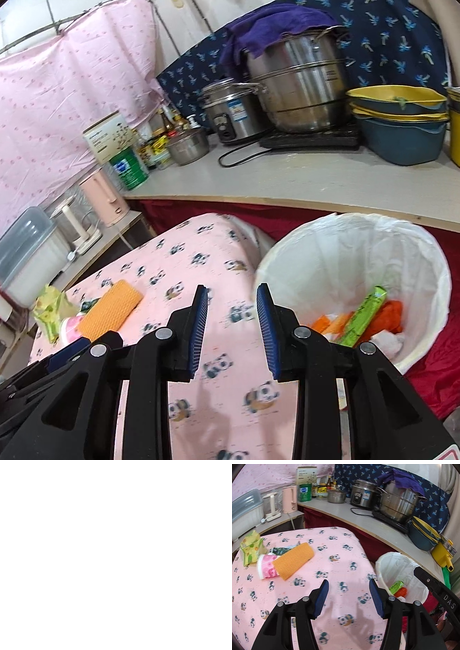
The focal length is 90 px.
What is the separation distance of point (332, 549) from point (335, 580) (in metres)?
0.128

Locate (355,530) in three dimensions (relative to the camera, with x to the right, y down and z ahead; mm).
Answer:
(52, -144, 487)

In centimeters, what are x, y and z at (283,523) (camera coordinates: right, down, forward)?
(-46.5, -24.7, 53.9)

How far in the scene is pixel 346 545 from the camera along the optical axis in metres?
0.365

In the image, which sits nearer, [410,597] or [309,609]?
[309,609]

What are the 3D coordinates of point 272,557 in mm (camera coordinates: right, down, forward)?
(-229, 0, 220)

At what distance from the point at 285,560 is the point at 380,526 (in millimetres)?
514

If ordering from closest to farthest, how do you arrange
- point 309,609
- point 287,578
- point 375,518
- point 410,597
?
point 309,609, point 287,578, point 410,597, point 375,518

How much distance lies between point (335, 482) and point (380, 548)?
96.7cm

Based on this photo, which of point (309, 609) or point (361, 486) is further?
point (361, 486)

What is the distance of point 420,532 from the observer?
1.229ft

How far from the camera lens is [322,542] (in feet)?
1.180

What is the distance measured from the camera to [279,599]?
18.1 cm

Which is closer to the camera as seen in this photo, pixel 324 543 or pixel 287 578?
pixel 287 578

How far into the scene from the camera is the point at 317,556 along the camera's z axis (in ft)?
1.016

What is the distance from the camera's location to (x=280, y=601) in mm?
177

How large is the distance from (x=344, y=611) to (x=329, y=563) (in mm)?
158

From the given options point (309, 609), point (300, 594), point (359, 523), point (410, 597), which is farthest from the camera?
point (359, 523)

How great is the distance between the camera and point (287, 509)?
0.604 meters

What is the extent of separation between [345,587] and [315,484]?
1.089 metres

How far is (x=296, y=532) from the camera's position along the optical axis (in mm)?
393

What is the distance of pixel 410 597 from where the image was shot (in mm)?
326

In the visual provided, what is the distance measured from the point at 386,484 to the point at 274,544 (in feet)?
2.339
